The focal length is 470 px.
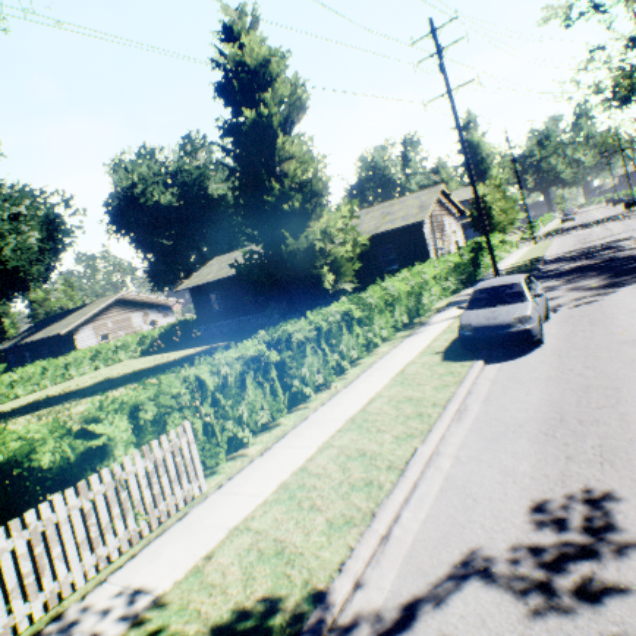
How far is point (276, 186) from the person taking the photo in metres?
26.7

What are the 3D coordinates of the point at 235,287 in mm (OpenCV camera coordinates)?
(-6731, -2500, 36720)

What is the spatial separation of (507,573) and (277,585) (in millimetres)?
2341

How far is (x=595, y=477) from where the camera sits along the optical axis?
20.9 feet

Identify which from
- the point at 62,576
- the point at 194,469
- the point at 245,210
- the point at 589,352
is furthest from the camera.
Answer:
the point at 245,210

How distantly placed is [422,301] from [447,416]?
13666mm

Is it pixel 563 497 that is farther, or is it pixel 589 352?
pixel 589 352

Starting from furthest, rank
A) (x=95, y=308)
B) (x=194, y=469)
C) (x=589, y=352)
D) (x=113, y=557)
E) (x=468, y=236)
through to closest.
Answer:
(x=468, y=236), (x=95, y=308), (x=589, y=352), (x=194, y=469), (x=113, y=557)

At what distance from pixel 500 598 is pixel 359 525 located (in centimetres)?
184

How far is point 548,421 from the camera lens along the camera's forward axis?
824 centimetres

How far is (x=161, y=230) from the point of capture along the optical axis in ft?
173

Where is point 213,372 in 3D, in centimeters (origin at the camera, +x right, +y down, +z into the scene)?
(-220, 110, 960)

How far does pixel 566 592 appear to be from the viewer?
15.3 ft

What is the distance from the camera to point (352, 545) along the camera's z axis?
228 inches

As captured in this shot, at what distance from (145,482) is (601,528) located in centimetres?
592

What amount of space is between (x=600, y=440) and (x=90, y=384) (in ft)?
88.9

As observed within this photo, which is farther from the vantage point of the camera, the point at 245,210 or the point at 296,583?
the point at 245,210

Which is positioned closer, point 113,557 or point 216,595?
point 216,595

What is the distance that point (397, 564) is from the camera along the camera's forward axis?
5489 millimetres

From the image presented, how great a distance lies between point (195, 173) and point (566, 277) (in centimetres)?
3906

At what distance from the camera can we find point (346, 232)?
31029 millimetres

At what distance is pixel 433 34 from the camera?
1887 cm

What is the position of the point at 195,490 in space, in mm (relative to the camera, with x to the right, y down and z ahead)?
(-2155, 2944, 8157)
